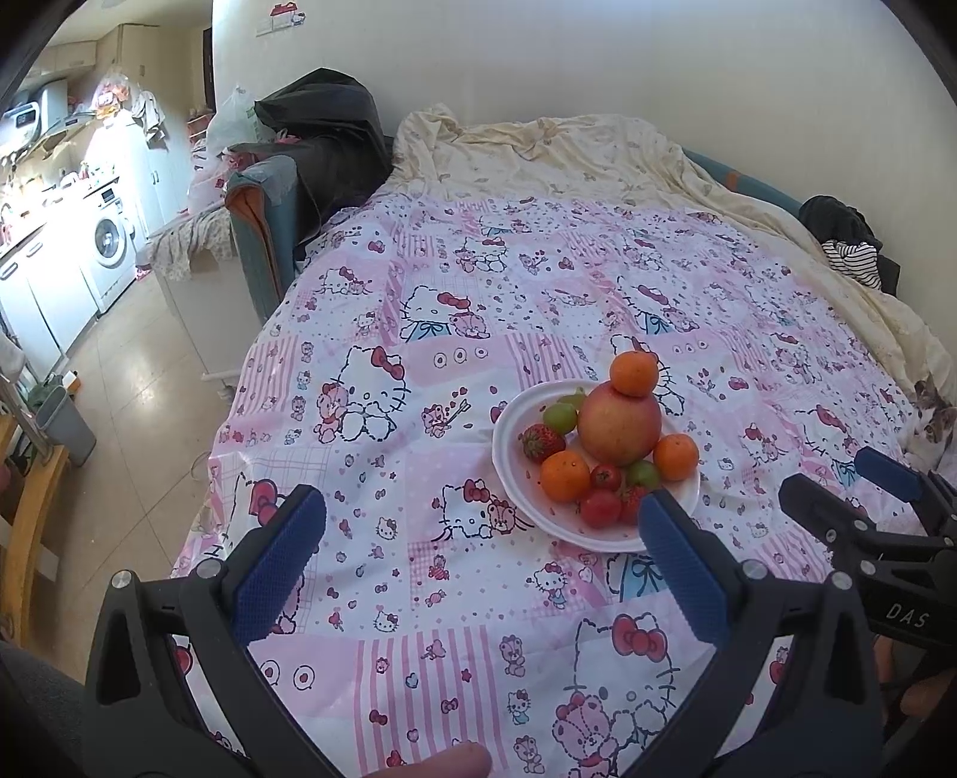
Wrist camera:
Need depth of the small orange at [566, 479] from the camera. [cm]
28.1 cm

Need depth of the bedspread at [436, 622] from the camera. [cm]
19.5 cm

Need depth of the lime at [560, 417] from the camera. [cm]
34.3 cm

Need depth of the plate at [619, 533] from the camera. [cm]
26.8 cm

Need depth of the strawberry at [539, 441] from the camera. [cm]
31.1 cm

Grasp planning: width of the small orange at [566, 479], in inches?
1.6 in

